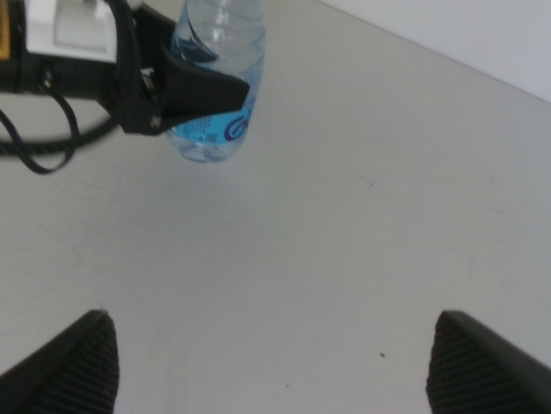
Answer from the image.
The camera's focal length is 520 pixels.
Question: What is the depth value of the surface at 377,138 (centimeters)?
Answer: 49.6 centimeters

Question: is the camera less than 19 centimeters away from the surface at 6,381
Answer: yes

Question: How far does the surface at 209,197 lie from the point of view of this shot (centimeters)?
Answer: 44.4 centimeters

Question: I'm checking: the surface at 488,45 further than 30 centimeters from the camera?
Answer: yes

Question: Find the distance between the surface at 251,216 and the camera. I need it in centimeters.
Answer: 43.2 centimeters

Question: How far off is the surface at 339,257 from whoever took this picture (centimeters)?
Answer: 41.1 centimeters

